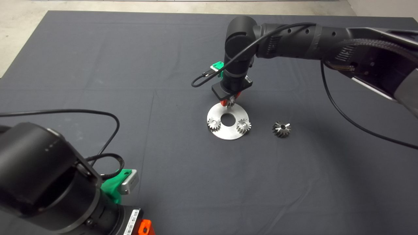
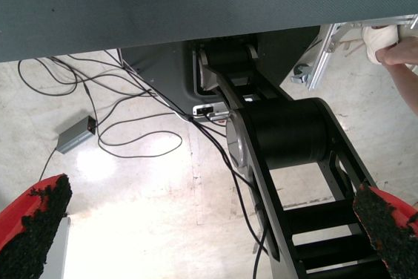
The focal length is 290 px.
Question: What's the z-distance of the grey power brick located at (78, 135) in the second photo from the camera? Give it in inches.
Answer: about 42.4 inches

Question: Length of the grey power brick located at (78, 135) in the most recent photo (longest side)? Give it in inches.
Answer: about 7.3 inches

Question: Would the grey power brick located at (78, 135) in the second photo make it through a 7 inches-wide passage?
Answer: yes

